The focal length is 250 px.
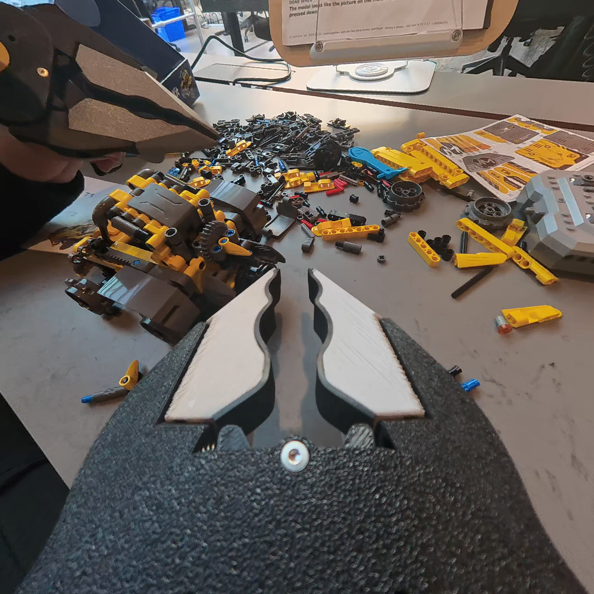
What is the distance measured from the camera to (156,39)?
0.39 metres

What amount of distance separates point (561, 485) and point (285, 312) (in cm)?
18.7

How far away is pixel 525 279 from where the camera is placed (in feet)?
0.66

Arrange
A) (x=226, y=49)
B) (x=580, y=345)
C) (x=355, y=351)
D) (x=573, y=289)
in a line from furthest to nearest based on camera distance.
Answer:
(x=226, y=49) → (x=573, y=289) → (x=580, y=345) → (x=355, y=351)

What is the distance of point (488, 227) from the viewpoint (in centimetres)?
22.9

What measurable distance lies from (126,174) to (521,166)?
20.05 inches

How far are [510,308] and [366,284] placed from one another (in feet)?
0.34

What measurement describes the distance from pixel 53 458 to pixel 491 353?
29.6cm

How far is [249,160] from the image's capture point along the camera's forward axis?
347mm

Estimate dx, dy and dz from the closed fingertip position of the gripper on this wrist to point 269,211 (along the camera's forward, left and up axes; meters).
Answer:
(0.131, 0.031, 0.083)

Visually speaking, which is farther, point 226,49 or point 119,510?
point 226,49

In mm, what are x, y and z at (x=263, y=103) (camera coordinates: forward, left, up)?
(468, 64, 363)

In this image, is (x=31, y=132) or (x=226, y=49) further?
(x=226, y=49)

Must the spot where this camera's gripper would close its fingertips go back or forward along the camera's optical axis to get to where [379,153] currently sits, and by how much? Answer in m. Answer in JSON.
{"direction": "forward", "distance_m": 0.160}

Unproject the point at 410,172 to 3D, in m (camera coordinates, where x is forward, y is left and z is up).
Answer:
(0.271, -0.123, 0.136)

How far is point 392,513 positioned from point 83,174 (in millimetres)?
520

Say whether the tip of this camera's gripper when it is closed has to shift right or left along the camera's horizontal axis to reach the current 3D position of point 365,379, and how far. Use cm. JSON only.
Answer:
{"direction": "right", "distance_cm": 2.0}

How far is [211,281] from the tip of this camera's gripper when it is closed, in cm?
6.2

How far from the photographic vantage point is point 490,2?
336mm

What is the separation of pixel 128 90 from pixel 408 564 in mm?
287

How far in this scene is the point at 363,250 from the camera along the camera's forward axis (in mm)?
236

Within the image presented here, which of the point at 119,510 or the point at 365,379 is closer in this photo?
the point at 119,510

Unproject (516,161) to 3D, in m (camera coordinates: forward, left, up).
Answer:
(0.290, -0.255, 0.158)

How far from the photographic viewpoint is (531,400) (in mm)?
153

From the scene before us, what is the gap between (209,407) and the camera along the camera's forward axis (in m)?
0.07

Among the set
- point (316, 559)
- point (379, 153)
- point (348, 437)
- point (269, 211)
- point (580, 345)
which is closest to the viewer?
point (316, 559)

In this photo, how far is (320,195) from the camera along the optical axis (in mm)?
291
